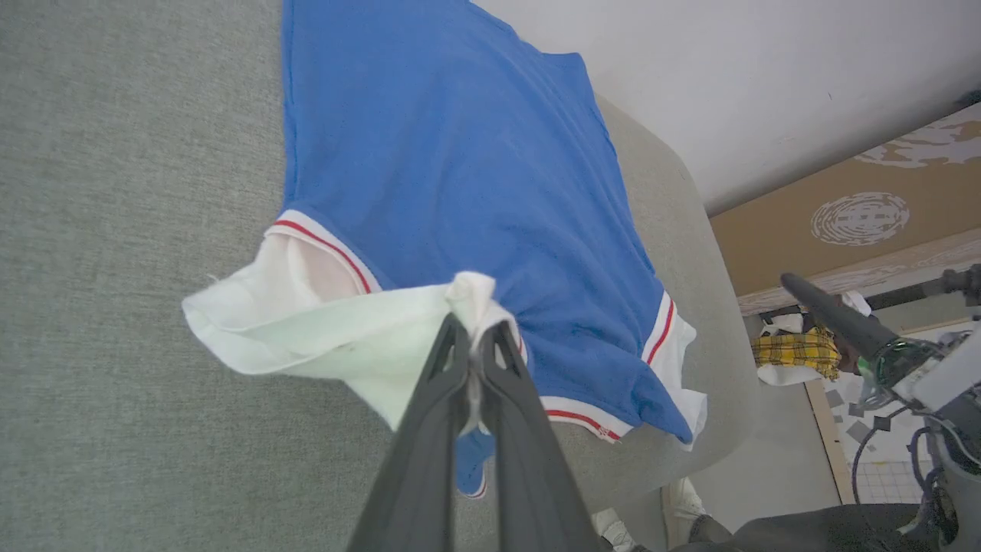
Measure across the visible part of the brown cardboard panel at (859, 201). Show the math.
Actual size ≈ 24.0 cm
Opposite edges: (843, 162), (882, 256)
Size in pixels = √((882 - 843)² + (256 - 162)²) = 102 px
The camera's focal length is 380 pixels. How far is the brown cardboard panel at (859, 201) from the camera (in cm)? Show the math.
Depth = focal length · actual size / size in pixels = 380 · 24.0 / 102 = 89.4 cm
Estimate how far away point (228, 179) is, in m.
0.174
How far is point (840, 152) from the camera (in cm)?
95.1
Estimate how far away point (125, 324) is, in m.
0.140
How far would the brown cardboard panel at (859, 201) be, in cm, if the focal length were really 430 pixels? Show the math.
Depth = focal length · actual size / size in pixels = 430 · 24.0 / 102 = 101.2 cm
